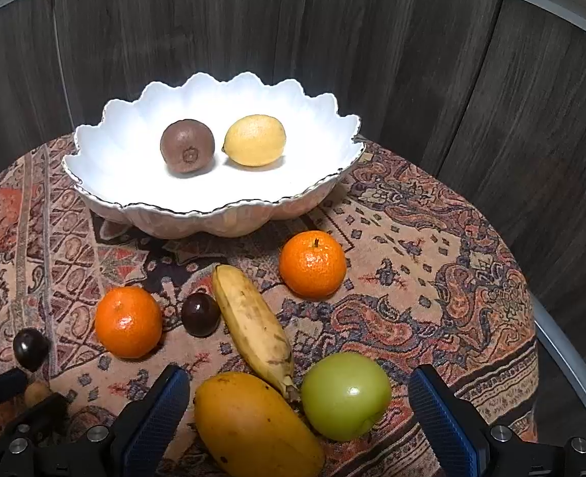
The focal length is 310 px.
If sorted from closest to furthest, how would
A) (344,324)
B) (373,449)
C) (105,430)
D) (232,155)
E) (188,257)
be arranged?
(105,430) < (373,449) < (344,324) < (188,257) < (232,155)

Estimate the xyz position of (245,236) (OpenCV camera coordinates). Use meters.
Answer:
(-0.040, -0.002, 0.261)

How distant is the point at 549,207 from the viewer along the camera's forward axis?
26.7 cm

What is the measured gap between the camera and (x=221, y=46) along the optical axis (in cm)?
49.2

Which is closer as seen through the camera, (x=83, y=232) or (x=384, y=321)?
(x=384, y=321)

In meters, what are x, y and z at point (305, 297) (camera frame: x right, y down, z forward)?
(0.009, 0.042, 0.223)

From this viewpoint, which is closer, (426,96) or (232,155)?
(232,155)

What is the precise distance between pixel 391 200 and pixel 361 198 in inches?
1.23

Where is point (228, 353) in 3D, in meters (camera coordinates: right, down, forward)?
(-0.041, 0.072, 0.187)

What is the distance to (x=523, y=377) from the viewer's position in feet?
0.595

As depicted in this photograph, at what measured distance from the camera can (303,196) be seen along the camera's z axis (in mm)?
211

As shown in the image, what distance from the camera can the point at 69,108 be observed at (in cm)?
40.6

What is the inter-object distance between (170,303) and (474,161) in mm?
372

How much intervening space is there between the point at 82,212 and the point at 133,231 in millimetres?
75

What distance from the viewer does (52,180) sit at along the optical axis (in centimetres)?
30.1

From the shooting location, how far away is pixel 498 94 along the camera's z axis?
0.279 meters

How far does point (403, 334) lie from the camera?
0.208 metres

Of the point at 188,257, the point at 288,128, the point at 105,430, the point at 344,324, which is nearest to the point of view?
the point at 105,430

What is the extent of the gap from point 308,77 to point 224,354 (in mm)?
555

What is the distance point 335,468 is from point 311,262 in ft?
0.424

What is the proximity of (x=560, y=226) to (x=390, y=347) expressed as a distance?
259 mm

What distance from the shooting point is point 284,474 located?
11.8cm

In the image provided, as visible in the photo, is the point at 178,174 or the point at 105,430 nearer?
the point at 105,430
